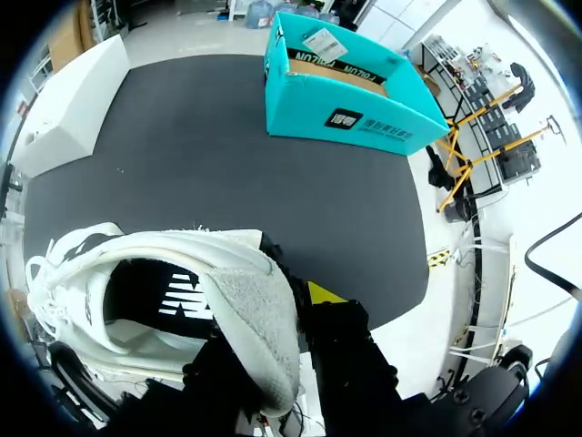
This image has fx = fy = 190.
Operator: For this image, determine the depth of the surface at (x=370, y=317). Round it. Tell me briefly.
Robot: The surface at (x=370, y=317) sits about 33 cm away.
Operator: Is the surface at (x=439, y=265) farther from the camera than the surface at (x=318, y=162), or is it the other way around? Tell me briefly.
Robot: The surface at (x=439, y=265) is the more distant one.
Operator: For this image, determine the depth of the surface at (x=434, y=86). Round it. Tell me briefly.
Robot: The surface at (x=434, y=86) sits about 192 cm away.
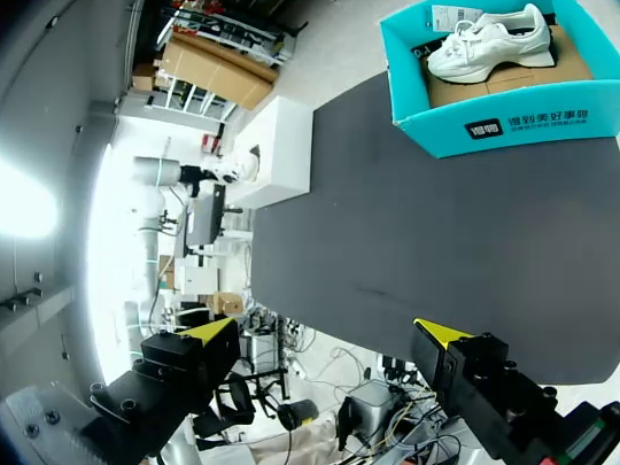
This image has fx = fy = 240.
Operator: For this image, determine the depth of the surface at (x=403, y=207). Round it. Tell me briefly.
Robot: The surface at (x=403, y=207) sits about 47 cm away.
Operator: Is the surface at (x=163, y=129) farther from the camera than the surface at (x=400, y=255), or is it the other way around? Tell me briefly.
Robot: The surface at (x=163, y=129) is the more distant one.
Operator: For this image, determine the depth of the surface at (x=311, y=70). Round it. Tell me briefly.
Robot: The surface at (x=311, y=70) sits about 230 cm away.
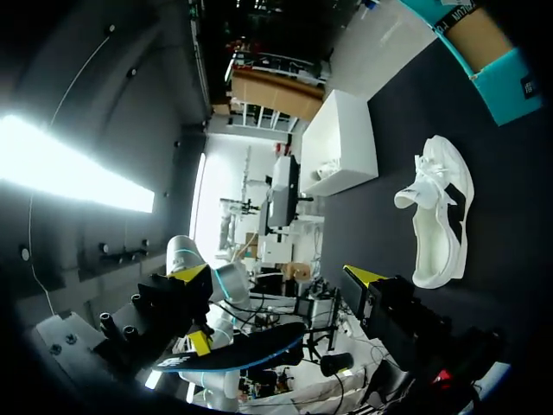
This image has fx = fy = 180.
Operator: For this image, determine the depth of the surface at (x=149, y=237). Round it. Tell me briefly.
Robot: The surface at (x=149, y=237) sits about 336 cm away.
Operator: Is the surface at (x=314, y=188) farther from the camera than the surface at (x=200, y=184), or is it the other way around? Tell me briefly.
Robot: The surface at (x=200, y=184) is the more distant one.
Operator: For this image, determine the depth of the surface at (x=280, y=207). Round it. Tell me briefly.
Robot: The surface at (x=280, y=207) sits about 199 cm away.
